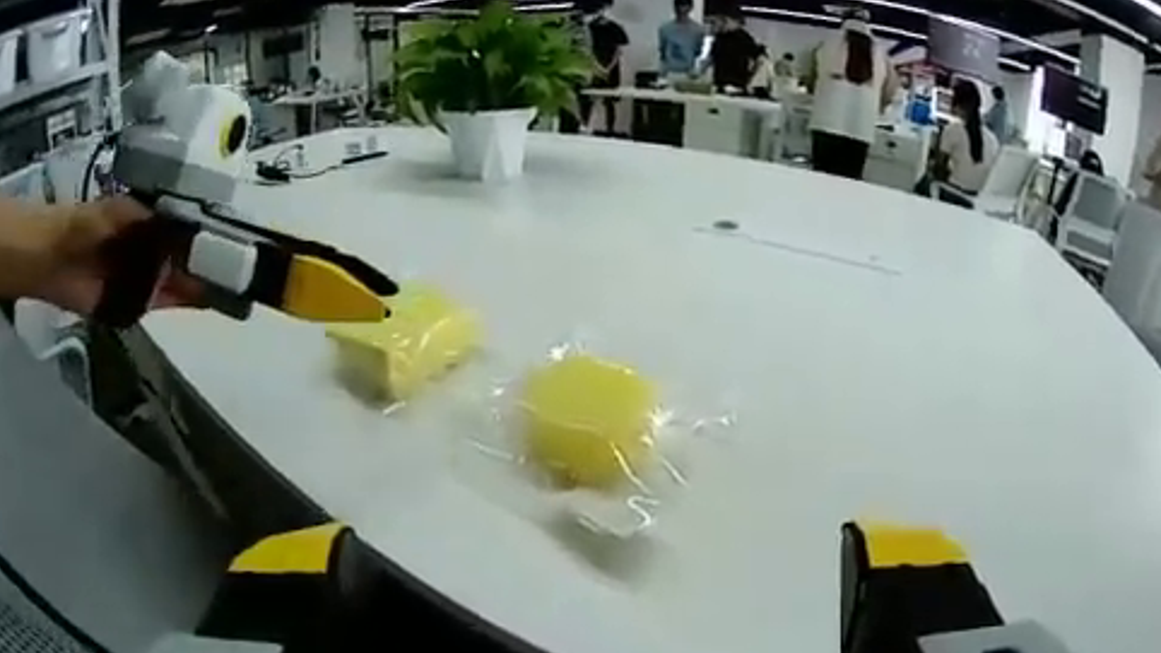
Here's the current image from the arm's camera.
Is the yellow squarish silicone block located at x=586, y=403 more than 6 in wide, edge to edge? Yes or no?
no
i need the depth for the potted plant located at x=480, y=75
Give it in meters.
0.761 m
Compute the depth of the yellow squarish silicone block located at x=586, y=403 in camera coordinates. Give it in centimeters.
27.6 cm
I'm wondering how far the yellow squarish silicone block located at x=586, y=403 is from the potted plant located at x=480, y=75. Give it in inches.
26.7 in
